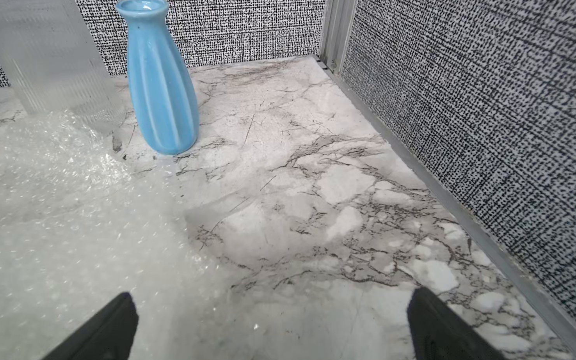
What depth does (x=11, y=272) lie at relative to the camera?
17.5 cm

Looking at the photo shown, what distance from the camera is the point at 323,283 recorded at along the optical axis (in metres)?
0.197

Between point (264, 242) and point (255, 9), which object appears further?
point (255, 9)

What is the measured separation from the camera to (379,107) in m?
0.421

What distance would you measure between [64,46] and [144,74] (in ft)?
0.272

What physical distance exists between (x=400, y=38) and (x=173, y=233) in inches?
14.22

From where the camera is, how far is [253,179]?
0.258m

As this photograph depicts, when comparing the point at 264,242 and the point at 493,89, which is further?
the point at 493,89

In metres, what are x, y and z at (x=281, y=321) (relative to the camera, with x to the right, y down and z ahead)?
(-0.005, 0.085, 0.177)

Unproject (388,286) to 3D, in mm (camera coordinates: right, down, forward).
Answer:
(70, 71, 201)

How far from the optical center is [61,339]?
0.154m

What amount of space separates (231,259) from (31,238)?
0.161 meters

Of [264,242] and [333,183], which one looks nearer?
[264,242]

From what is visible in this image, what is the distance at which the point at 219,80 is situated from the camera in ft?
1.252

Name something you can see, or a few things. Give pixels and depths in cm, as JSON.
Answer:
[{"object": "blue ribbed vase", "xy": [159, 84], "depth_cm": 20.5}, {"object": "bubble wrap", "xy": [20, 239], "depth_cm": 19.1}]

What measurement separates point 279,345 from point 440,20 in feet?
1.134

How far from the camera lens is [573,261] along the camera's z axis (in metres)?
0.241

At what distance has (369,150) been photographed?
0.303m
